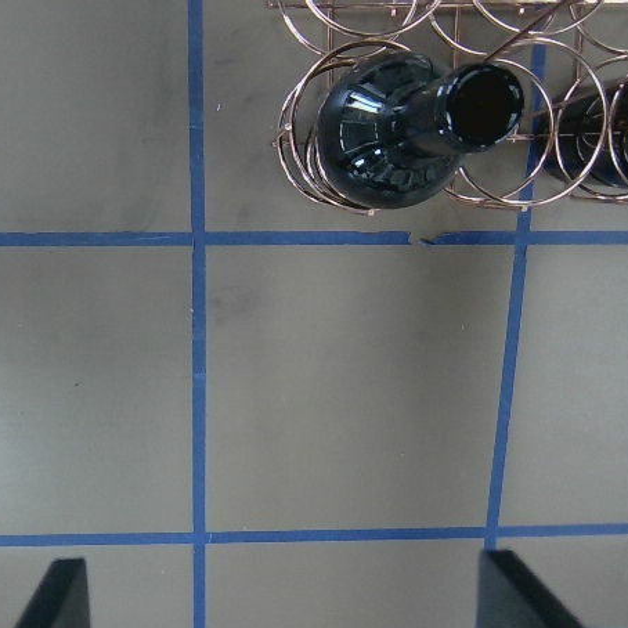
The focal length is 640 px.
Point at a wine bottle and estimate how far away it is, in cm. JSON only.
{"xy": [399, 123], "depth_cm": 25.7}
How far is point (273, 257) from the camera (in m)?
0.47
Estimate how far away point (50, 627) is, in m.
0.12
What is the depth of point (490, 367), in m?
0.49
